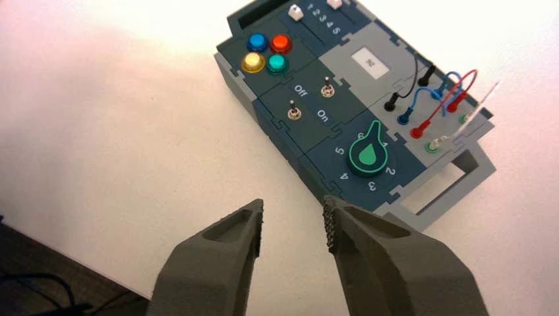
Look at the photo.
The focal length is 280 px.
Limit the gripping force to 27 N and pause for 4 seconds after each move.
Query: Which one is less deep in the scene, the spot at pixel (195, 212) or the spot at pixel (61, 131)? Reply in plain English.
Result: Between the spot at pixel (195, 212) and the spot at pixel (61, 131), the one closer to the camera is the spot at pixel (195, 212).
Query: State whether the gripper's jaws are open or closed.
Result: The gripper's jaws are open, with a gap between them.
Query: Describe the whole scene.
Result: A modular panel in dark and light grey sits on a pale surface, fitted with colored buttons, toggle switches, a green dial and short cables in plugs. Two dark gripper jaws reach in from the bottom edge, and some dark cables lie in the lower left corner.
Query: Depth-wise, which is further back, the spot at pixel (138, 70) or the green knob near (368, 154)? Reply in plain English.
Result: Of the spot at pixel (138, 70) and the green knob near (368, 154), the more remote from the camera is the spot at pixel (138, 70).
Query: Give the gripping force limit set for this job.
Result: The gripping force limit is 27 N.
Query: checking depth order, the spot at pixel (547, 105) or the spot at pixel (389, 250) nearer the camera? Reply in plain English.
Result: Depth-wise, of the spot at pixel (547, 105) and the spot at pixel (389, 250), the nearer is the spot at pixel (389, 250).
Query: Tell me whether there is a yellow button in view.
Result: Yes, there is a yellow button in view.
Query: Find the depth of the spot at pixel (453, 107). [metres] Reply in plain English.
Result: The distance from the camera to the spot at pixel (453, 107) comes out to 0.334 meters.
